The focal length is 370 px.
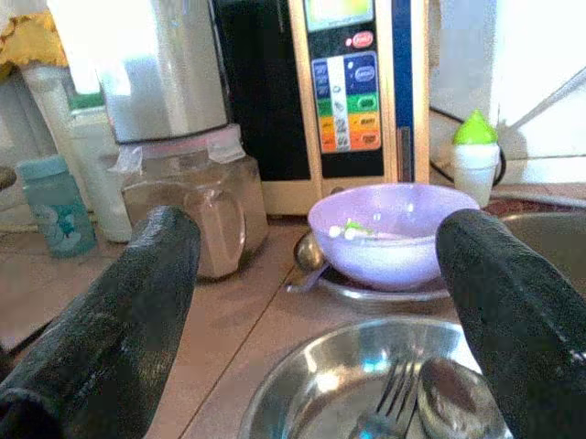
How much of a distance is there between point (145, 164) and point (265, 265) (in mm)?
151

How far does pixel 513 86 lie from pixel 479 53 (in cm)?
6.1

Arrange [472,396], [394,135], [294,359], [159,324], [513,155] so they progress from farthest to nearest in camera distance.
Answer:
1. [513,155]
2. [394,135]
3. [294,359]
4. [472,396]
5. [159,324]

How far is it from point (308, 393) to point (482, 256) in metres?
0.16

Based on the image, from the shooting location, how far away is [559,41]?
44.5cm

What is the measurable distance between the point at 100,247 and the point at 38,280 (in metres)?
0.08

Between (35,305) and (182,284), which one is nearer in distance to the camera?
(182,284)

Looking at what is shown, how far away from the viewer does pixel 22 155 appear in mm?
608

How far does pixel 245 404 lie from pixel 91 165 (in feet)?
1.20

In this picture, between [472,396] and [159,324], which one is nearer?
[159,324]

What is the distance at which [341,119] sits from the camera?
0.40 meters

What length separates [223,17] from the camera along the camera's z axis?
1.298 feet

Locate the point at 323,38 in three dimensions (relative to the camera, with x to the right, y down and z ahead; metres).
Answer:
(0.028, -0.180, 0.372)

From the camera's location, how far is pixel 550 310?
0.06 meters

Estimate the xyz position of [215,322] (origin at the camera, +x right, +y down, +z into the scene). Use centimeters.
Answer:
(-6.6, 8.7, 30.5)

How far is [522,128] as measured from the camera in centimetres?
48.9

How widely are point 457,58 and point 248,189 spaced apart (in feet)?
1.10

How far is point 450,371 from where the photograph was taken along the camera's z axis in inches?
8.03

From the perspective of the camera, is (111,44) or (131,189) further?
(131,189)

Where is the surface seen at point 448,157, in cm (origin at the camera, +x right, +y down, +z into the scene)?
(21.3, -8.3, 51.6)

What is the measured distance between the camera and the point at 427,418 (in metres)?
0.19

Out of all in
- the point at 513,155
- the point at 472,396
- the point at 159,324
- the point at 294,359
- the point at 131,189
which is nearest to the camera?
the point at 159,324

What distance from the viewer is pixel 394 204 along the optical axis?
0.37m
